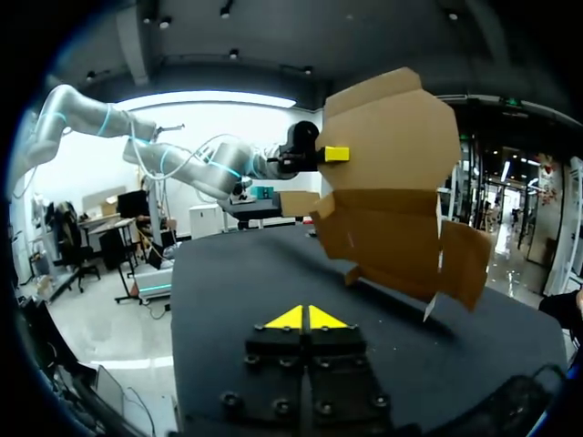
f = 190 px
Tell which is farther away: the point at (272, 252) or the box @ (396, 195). point at (272, 252)
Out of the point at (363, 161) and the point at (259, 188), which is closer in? point at (363, 161)
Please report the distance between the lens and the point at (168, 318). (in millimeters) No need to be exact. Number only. 1141
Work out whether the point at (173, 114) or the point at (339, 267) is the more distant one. point at (173, 114)
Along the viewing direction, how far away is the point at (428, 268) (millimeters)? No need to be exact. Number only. 240
